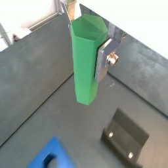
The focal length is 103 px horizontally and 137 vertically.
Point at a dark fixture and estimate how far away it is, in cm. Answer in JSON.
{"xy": [124, 136], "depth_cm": 36.5}
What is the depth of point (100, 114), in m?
0.42
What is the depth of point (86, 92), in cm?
16.5
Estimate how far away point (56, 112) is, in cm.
42.5
